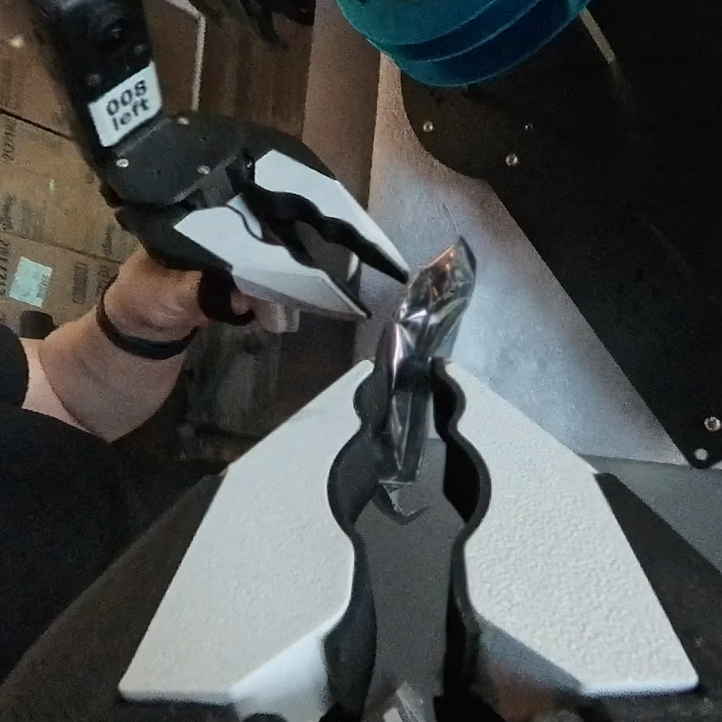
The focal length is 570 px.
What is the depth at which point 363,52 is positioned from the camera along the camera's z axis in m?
0.35

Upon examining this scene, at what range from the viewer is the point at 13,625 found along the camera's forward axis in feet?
0.97

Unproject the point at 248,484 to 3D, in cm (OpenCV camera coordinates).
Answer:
(-1.7, 2.1, 9.4)

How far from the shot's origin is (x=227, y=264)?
0.889 feet

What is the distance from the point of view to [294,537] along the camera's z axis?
0.271 ft

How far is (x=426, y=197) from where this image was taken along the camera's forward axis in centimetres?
29.6

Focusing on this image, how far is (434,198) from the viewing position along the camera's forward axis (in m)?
0.29

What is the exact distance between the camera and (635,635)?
63 millimetres

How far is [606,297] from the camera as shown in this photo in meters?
0.22

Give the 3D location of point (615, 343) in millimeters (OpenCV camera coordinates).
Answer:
(99, -5, 212)

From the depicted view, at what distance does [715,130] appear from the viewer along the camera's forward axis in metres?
0.20

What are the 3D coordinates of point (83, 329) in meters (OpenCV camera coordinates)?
(-0.195, -0.018, 0.441)

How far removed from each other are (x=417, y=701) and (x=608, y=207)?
238mm
